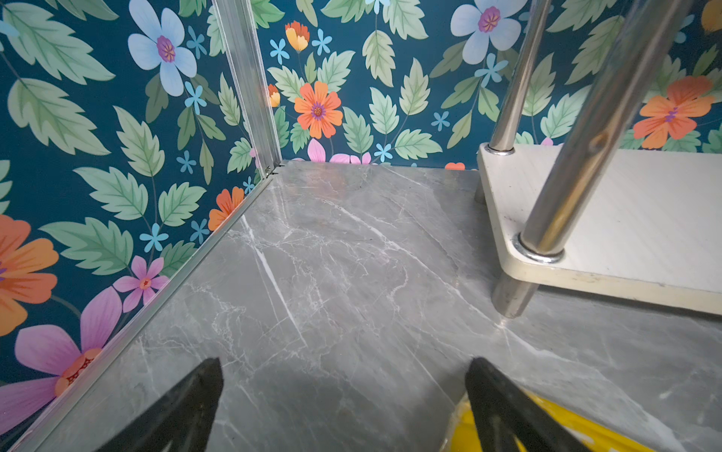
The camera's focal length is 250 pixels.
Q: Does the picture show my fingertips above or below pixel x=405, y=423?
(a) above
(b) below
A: (a)
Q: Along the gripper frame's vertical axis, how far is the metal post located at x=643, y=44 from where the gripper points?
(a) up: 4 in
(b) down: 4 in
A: (a)
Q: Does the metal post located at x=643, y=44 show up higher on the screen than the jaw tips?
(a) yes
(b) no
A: (a)
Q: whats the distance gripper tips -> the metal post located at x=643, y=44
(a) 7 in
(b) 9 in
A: (a)
